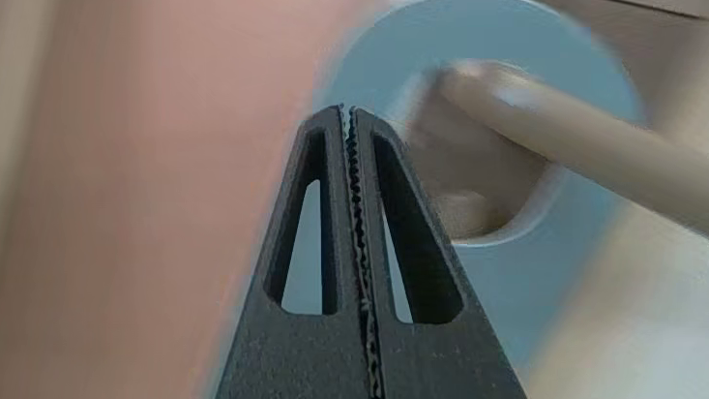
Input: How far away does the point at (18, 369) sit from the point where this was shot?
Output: 53.0 centimetres
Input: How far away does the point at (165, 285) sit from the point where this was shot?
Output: 40.1 centimetres
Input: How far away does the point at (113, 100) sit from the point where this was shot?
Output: 41.5 centimetres
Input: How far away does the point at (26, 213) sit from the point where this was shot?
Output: 50.1 centimetres
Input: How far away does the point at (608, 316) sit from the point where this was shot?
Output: 20.5 centimetres
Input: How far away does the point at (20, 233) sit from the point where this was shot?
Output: 51.0 centimetres
